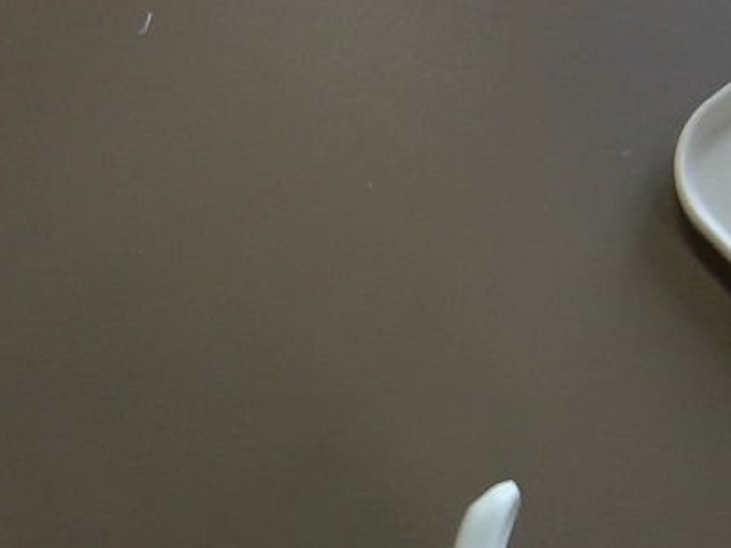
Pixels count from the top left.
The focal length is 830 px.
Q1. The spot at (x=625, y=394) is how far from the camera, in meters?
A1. 0.284

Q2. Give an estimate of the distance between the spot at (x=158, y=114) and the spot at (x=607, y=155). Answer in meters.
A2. 0.181

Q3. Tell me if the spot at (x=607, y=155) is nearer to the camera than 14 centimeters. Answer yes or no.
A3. no

